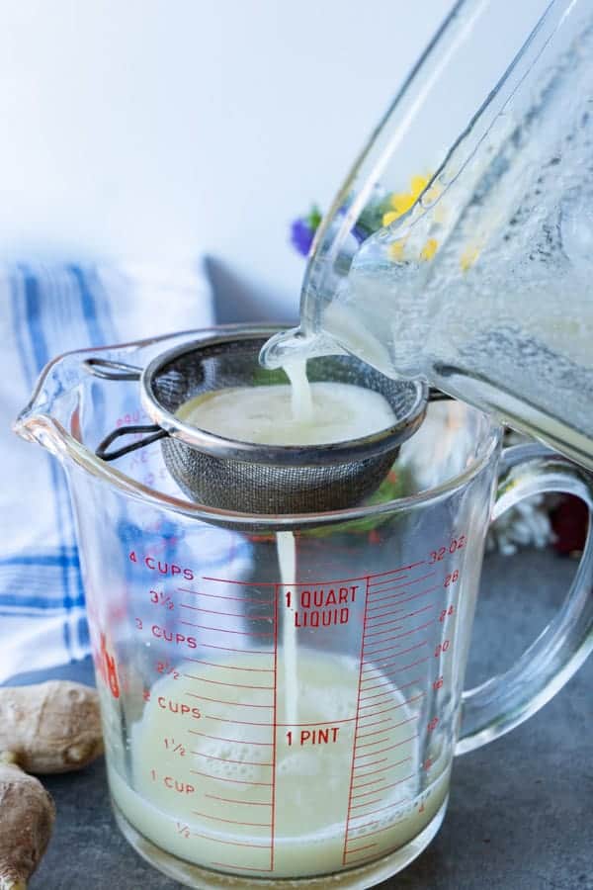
Operator: How long is the strainer metal rim at [272, 450] physically (inches)?
Robot: around 3.6 inches
Operator: How long is the juice pooled in measuring cup at [276, 767] physically (inches)?
Robot: around 4.6 inches
Operator: How far does the camera sit from the strainer metal rim at [272, 450] (inches)?
Robot: around 20.7 inches
